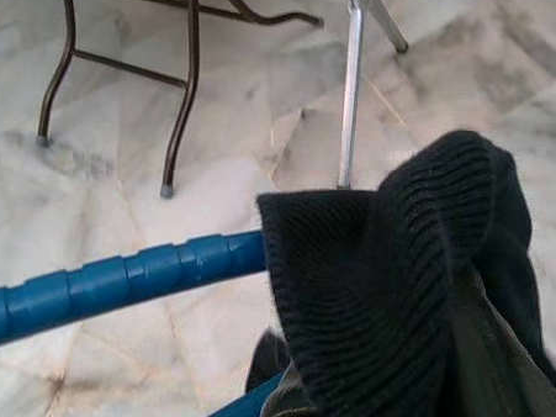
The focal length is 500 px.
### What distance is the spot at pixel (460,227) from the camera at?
6.6cm

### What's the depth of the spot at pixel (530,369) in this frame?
5.9cm

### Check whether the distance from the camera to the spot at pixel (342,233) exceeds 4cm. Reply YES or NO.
YES

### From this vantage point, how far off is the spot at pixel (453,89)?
105.7cm

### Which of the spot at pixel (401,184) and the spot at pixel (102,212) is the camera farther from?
the spot at pixel (102,212)

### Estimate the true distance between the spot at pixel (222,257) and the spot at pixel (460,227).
5.6cm

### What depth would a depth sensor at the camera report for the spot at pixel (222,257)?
10.7cm

